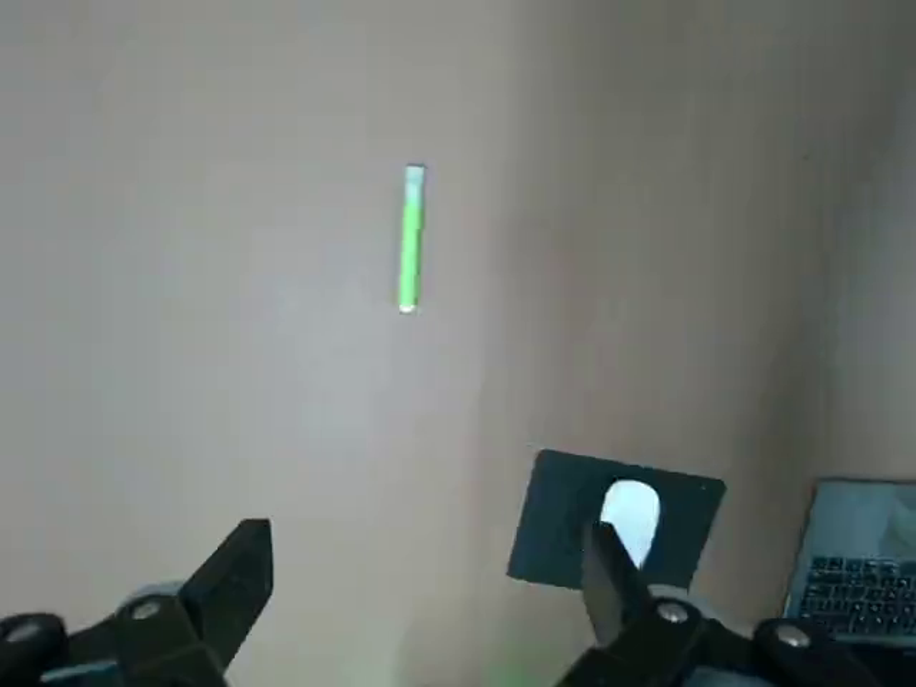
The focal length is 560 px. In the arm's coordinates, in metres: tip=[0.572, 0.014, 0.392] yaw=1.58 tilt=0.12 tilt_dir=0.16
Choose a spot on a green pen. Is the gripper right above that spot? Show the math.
Green pen: at (415, 178)
Spot straight below the gripper: (451, 306)
Offset right in the image ≈ -0.032 m
Offset up in the image ≈ 0.118 m
Image right, in the arm's axes = (cos(yaw), sin(yaw)) = (cos(1.58), sin(1.58)) = (-0.009, 1.000)
Image up, in the arm's axes = (-sin(yaw), cos(yaw)) = (-1.000, -0.009)
Move = offset right × image right + offset up × image up = -0.032 × (-0.009, 1.000) + 0.118 × (-1.000, -0.009) = (-0.118, -0.033) m
Target = tip + move = (0.572, 0.014) + (-0.118, -0.033) = (0.454, -0.019) m
Length of the move = √((-0.118)² + (-0.033)²) = 0.123 m
Lined up (within 0.02 m)? 0.123 ≥ 0.02, so no
